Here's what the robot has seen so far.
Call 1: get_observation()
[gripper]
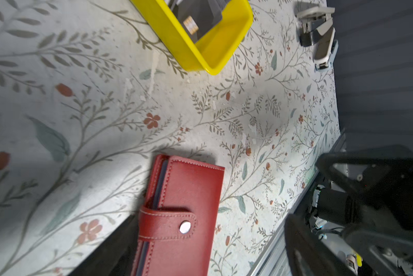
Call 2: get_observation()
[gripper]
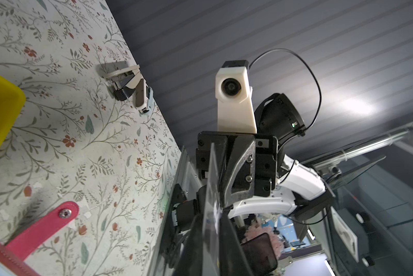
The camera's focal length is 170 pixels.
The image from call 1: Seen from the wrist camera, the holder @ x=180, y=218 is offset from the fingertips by 1.0 inches left.
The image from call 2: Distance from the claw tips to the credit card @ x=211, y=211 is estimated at 0.5 inches.
